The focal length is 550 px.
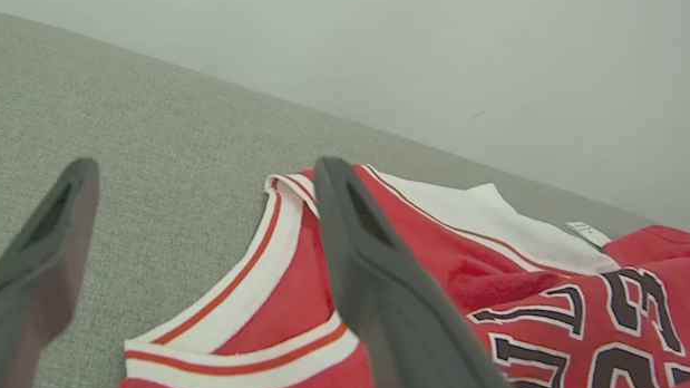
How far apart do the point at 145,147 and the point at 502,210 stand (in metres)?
0.245

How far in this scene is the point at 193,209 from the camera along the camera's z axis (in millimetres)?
269

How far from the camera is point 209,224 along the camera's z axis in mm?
264

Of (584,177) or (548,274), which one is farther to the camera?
(584,177)

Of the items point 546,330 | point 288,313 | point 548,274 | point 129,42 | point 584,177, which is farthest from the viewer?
point 584,177

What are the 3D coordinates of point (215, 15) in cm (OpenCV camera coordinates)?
(-13.5, -19.3, 56.1)

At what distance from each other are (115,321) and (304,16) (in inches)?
17.84

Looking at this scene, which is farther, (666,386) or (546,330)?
(666,386)

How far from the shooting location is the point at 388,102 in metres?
0.654

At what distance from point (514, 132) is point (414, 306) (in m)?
0.659

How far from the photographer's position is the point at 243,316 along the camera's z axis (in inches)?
8.94

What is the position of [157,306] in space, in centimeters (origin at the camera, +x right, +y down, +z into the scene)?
(-7.4, 4.6, 21.5)

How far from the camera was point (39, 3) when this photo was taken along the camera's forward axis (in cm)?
51.7

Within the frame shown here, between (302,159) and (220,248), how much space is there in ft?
0.392

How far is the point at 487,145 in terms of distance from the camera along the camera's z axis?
27.85 inches

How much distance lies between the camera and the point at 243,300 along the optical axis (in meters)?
0.234

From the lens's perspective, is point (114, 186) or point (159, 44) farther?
point (159, 44)

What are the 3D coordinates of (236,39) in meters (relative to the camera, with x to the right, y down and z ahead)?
(-0.115, -0.169, 0.581)

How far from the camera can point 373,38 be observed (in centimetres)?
60.9

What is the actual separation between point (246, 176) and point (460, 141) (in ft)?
1.416

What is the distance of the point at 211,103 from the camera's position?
0.378m

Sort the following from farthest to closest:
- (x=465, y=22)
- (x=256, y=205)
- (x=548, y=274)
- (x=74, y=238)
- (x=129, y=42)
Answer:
(x=465, y=22) → (x=129, y=42) → (x=548, y=274) → (x=256, y=205) → (x=74, y=238)

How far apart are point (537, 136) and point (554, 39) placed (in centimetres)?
11.8
